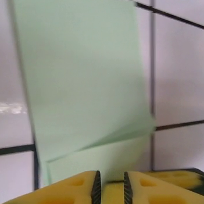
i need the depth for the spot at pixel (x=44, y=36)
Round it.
13 cm
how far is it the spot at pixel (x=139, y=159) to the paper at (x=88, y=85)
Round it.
8 cm
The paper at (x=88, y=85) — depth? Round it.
15 cm
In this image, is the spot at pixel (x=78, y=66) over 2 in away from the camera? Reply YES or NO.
YES
